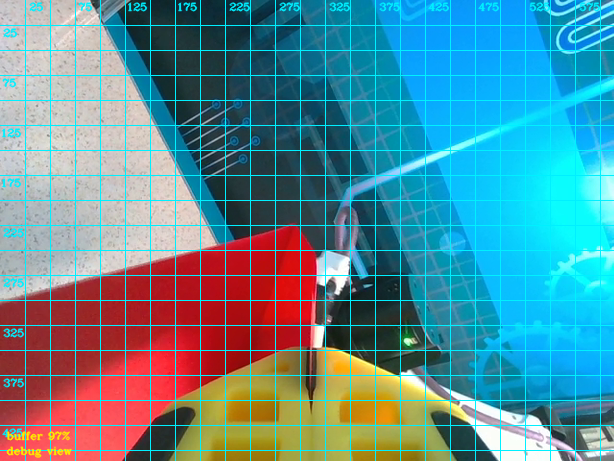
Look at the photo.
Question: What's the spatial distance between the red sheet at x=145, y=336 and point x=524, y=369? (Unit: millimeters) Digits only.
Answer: 739

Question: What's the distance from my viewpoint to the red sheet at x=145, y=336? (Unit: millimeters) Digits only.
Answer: 159

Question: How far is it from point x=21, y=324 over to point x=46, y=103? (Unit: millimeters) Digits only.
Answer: 466

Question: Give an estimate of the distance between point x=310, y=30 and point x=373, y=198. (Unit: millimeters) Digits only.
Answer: 301

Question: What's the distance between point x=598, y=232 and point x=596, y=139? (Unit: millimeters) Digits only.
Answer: 144

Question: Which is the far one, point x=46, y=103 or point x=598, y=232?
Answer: point x=598, y=232

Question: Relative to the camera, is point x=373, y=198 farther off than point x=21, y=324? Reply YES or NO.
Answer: YES.

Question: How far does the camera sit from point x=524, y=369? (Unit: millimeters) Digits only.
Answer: 686

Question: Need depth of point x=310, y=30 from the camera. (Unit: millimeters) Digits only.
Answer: 615

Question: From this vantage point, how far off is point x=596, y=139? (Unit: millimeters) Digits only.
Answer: 537

